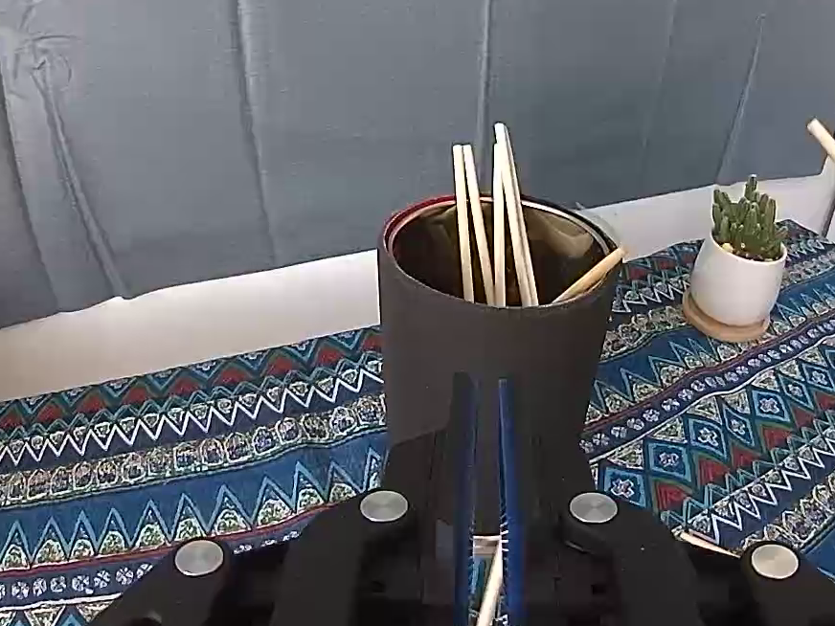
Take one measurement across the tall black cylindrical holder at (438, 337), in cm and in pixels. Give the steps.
Actual span ≈ 9.5 cm
Opposite edges: (383, 365), (598, 365)
Span in pixels = 598 − 383 = 215 px
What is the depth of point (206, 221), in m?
0.453
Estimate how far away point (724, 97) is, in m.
0.643
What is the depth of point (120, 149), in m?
0.391
